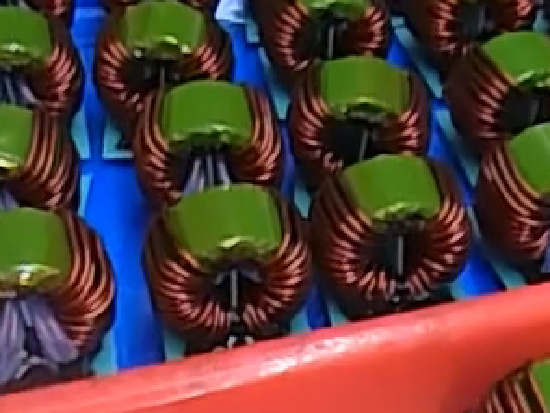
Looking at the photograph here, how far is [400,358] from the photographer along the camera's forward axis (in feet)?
0.97

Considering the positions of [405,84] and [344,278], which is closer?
[344,278]

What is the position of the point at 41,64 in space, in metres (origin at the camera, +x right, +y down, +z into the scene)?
(-0.081, -0.050, 0.376)

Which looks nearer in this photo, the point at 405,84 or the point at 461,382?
the point at 461,382

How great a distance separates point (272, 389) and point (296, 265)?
4.0 centimetres

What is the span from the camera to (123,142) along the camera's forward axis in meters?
0.40

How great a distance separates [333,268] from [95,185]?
4.32 inches

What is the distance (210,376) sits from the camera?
0.933 feet

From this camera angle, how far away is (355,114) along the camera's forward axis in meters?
0.35

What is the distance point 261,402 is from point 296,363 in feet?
0.05

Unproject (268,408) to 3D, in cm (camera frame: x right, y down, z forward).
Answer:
(-0.2, 5.5, 29.0)

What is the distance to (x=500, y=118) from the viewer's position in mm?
362

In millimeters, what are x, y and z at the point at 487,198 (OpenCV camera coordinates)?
(71, -3, 349)

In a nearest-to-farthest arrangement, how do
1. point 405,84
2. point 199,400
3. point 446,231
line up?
point 199,400 → point 446,231 → point 405,84

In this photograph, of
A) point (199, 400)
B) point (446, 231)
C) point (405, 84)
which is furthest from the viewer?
point (405, 84)

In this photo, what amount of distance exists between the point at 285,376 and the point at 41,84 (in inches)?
6.03

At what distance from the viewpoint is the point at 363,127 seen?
0.35 m

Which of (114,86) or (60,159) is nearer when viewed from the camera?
(60,159)

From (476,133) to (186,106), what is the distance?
104mm

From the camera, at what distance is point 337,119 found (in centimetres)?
35.1

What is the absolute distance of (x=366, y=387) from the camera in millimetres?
298

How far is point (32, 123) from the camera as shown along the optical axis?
13.45 inches

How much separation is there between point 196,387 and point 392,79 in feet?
0.44
